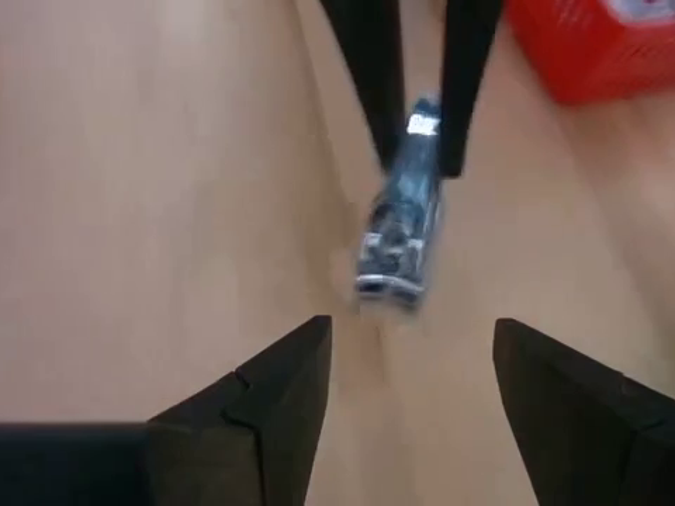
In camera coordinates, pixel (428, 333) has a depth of 17 cm.
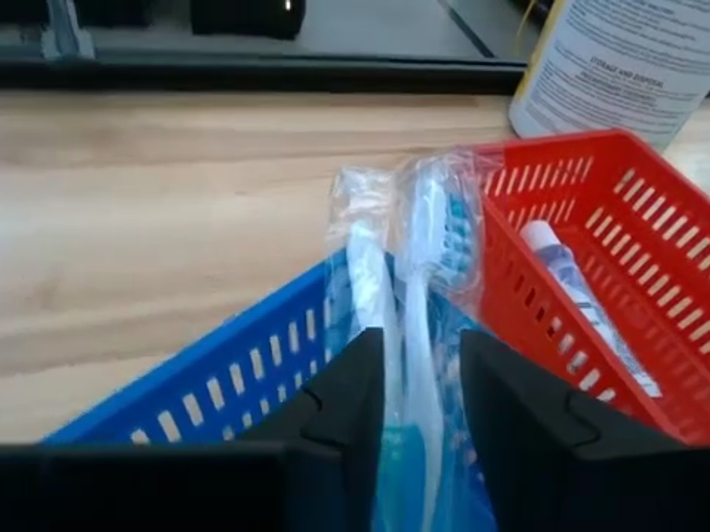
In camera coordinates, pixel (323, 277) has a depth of 14 cm.
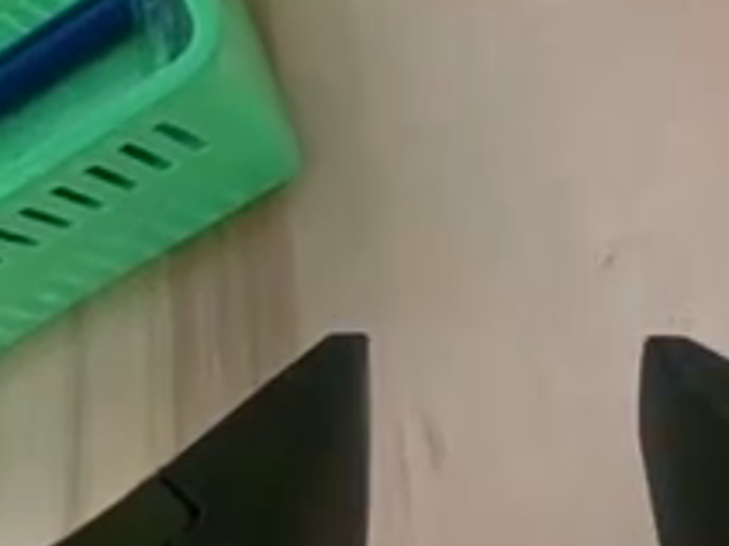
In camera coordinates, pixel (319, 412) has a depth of 9 cm.
